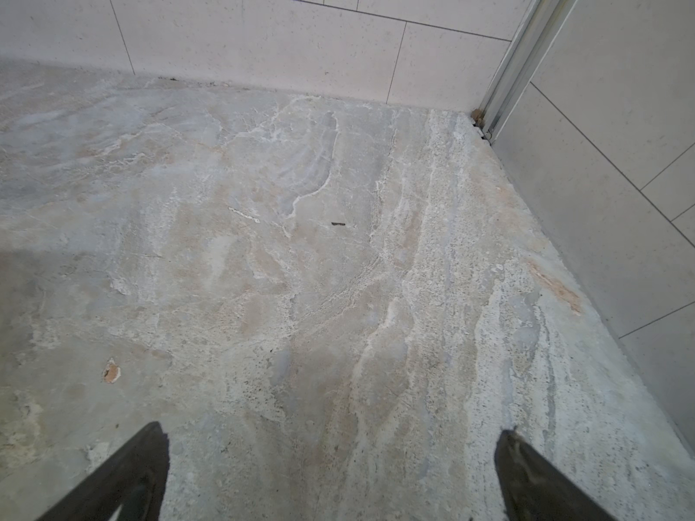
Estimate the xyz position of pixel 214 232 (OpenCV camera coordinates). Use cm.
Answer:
(-9.8, -1.8, 21.7)

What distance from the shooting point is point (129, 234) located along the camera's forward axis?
0.205 metres

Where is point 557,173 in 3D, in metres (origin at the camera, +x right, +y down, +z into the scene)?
(0.238, -0.092, 0.335)

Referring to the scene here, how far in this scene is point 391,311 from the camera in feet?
0.658

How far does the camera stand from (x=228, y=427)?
5.74 inches

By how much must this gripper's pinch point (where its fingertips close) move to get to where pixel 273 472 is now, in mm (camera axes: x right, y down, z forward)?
(-35, 41, 46)

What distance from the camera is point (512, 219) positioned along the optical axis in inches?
11.26

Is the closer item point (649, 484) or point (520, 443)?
point (520, 443)

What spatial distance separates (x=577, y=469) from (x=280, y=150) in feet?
1.036

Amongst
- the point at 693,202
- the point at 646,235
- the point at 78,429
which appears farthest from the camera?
the point at 646,235

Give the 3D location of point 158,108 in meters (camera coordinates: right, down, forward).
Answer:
(-0.190, -0.143, 0.302)

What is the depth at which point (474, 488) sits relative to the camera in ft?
0.481

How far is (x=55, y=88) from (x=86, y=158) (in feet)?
0.395

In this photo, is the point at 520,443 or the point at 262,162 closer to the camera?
the point at 520,443

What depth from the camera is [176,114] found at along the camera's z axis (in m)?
0.299

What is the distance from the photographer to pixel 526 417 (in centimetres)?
17.2

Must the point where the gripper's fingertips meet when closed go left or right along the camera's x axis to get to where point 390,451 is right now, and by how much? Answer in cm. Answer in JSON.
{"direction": "right", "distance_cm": 2.3}

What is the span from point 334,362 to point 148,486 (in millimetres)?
113

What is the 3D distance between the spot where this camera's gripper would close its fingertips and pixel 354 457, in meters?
0.068

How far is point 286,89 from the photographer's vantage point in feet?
1.206

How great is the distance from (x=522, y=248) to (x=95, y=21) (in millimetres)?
463

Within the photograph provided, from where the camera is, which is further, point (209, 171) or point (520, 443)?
point (209, 171)

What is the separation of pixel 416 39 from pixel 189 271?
350 mm

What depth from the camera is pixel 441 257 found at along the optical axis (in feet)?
0.782

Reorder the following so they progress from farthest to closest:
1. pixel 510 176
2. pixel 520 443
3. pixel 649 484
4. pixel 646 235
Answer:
pixel 510 176 → pixel 646 235 → pixel 649 484 → pixel 520 443

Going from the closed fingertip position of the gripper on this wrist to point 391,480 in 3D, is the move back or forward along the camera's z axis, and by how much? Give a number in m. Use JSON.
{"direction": "forward", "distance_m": 0.051}

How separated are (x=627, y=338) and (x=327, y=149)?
0.330 m
